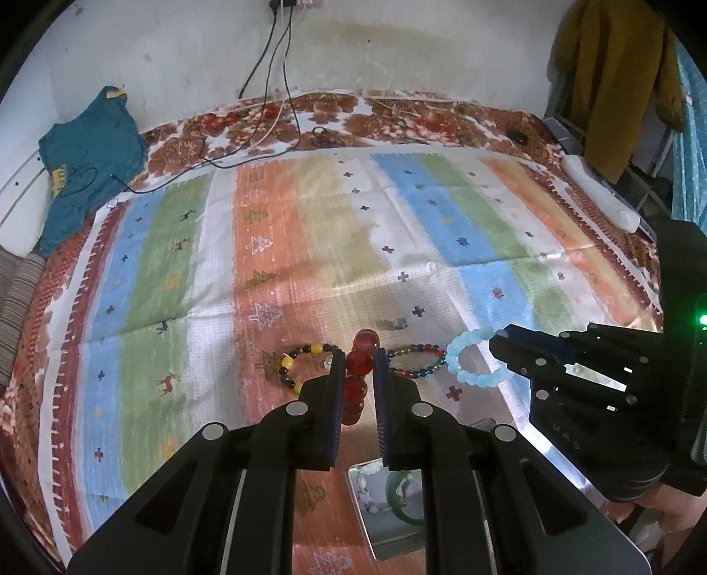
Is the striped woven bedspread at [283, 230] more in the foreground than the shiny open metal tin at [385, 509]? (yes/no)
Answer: No
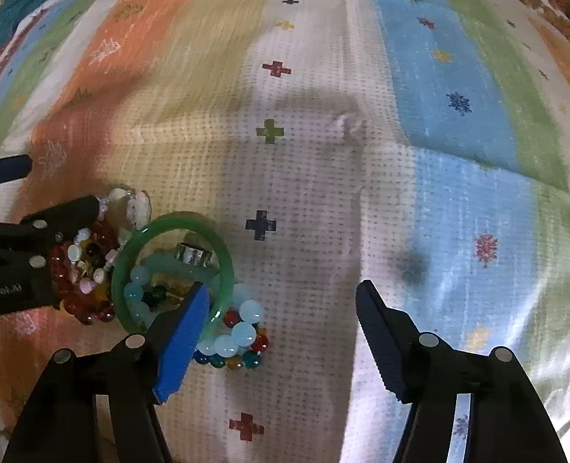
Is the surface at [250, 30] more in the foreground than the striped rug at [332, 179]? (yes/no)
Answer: No
